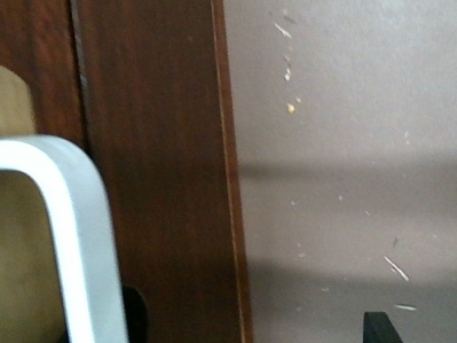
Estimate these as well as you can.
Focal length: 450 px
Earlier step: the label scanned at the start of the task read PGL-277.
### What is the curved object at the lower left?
It looks like a pale, rounded loop handle.

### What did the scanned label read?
PGL-277

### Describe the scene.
A dark brown wood-grain panel stands beside a greyish surface scattered with small pale bits and slivers. A pale, curved loop handle is at the left, in front of a tan area. A small black shape pokes in at the bottom right.

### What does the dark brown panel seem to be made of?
Wood, or a wood-look finish

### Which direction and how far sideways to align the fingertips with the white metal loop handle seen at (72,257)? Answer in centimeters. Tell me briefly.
3.3cm left.

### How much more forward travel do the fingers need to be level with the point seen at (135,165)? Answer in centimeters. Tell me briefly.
1.5cm ahead.

